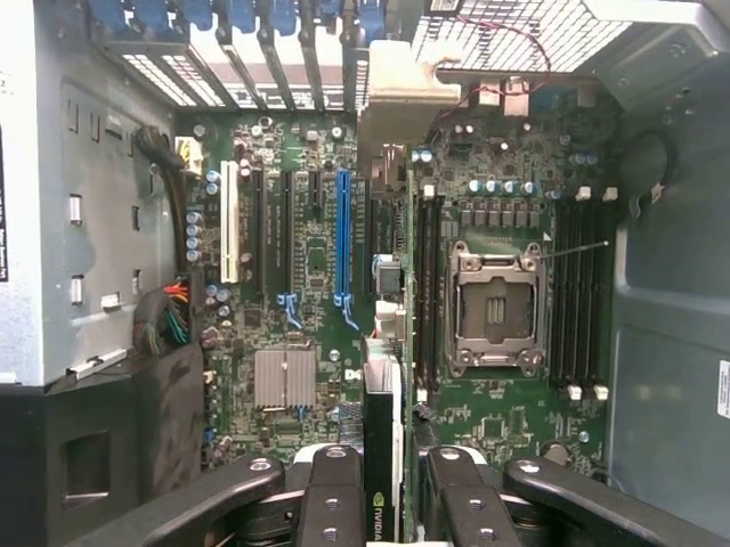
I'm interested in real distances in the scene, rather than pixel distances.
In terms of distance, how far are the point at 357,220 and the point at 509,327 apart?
140mm

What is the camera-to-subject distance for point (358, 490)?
0.089m

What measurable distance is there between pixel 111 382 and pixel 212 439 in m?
0.148

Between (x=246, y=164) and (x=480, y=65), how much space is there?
17.2 centimetres

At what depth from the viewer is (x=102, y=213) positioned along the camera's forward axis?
0.232 metres

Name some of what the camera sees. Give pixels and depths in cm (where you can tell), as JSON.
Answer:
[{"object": "motherboard", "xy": [285, 228], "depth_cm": 33.0}, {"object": "gpu", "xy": [381, 400]}, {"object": "processor socket", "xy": [491, 308], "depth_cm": 33.8}]

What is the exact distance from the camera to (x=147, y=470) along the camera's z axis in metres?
0.233

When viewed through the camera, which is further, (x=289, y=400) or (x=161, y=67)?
(x=289, y=400)

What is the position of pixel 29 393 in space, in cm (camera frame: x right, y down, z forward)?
(-14.1, 4.8, 18.7)

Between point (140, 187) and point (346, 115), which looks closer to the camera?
point (140, 187)

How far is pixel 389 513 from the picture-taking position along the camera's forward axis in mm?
115

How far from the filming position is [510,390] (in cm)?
34.4

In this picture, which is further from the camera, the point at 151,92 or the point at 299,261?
the point at 299,261

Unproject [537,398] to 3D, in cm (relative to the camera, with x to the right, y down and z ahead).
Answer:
(13.4, 9.2, 34.5)

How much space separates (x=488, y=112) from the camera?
317mm

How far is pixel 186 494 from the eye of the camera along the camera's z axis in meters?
0.087

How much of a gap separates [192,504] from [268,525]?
1.8 cm

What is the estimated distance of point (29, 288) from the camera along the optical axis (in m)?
0.186
